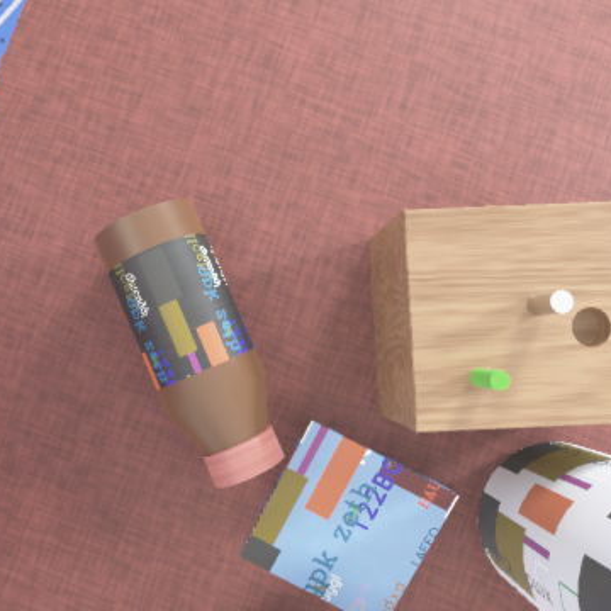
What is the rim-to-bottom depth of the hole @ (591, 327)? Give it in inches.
~0.3 inches
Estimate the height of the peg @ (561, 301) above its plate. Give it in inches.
~0.7 inches
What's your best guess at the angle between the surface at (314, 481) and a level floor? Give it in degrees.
~11 deg
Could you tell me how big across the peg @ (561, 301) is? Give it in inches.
~0.3 inches
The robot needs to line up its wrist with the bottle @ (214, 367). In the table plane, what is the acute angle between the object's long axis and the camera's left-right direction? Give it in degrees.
~66 deg
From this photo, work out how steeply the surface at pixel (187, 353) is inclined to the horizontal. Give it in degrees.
~7 deg
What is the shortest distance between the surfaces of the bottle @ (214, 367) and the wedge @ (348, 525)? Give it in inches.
~0.3 inches
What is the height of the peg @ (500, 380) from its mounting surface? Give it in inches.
~0.7 inches
